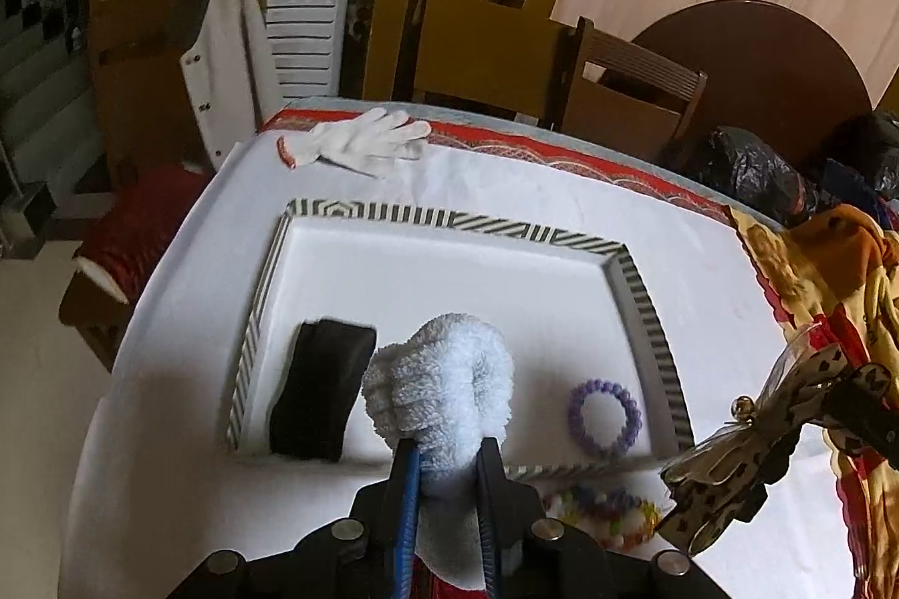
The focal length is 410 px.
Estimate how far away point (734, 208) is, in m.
0.634
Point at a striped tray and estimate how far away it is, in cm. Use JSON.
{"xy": [365, 263], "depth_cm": 34.6}
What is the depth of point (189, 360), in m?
0.265
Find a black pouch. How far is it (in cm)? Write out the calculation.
Location: (332, 353)
Edge pixels: (286, 378), (355, 400)
Span in the image = √((355 − 286)² + (400 − 378)²) = 72 px
Physical span ≈ 4.6 cm
Depth = focal length × physical span ÷ span in the image = 410 × 4.6 ÷ 72 = 26.2 cm
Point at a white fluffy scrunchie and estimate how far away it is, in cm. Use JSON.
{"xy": [440, 390], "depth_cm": 11.2}
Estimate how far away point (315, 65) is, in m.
0.846
